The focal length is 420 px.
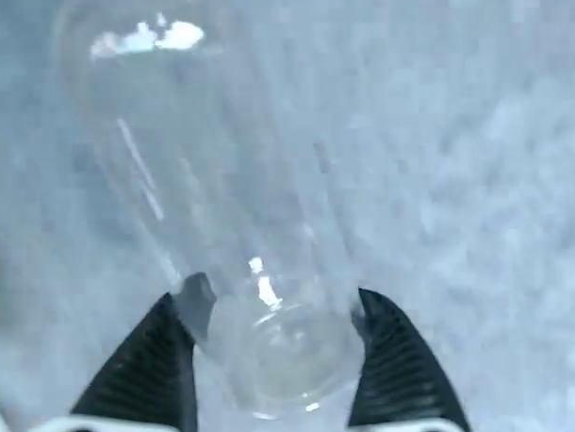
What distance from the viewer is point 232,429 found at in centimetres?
16.9

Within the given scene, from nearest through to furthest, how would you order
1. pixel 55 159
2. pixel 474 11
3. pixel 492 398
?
1. pixel 474 11
2. pixel 55 159
3. pixel 492 398

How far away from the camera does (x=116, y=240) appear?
0.13 m

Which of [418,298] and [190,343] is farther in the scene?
[418,298]

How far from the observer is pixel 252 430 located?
168mm

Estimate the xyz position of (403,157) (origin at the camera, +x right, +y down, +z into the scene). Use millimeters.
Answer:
(30, -15, 110)

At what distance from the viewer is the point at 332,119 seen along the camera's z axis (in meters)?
0.11

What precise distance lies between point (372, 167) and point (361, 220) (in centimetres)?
1.6

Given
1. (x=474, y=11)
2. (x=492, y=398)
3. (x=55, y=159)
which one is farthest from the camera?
(x=492, y=398)

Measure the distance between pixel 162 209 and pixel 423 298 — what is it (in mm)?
82

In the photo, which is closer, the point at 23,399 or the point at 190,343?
the point at 190,343

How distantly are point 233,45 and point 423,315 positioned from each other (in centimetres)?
9.7

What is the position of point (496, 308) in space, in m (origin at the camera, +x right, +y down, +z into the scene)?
(0.065, 0.029, 0.131)

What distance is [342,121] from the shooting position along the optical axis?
0.11m

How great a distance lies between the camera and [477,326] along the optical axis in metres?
0.14

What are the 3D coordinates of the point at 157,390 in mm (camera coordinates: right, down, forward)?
(-26, 35, 86)

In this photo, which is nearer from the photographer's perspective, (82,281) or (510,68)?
(510,68)

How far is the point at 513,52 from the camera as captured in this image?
9.7cm

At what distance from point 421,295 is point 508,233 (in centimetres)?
3.1

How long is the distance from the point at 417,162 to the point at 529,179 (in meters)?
0.03

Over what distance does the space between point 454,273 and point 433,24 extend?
6.9 centimetres

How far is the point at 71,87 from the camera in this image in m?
0.11

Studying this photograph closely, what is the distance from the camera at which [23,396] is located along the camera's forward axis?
16.7cm
